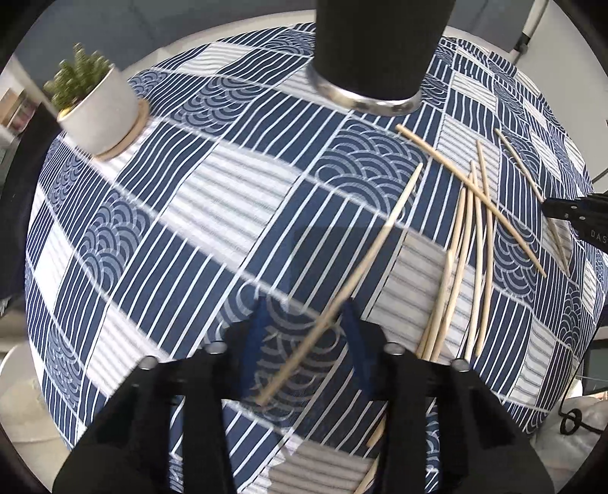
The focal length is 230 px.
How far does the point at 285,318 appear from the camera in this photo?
0.416 ft

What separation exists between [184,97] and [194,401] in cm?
24.9

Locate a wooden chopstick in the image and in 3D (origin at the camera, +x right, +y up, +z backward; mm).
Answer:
(380,236), at (48, 7, -140)

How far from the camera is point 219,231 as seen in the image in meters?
0.140

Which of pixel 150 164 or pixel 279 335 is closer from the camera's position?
pixel 279 335

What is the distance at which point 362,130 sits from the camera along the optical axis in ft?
0.535

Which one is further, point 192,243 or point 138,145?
point 138,145

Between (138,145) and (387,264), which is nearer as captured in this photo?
(387,264)

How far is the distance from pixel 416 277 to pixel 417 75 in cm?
16.3

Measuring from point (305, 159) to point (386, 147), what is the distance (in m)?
0.064

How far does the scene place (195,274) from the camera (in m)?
0.133

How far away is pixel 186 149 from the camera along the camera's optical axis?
0.158 metres

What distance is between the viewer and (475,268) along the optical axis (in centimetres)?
13.4

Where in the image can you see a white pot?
(102, 106)

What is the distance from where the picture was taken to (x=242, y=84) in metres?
0.179

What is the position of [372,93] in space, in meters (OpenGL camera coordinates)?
(0.057, 0.126, -0.156)

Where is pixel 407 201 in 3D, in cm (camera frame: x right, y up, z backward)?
(7.2, 3.1, -14.7)

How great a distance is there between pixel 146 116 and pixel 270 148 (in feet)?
0.481

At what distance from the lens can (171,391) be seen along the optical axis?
0.063 m
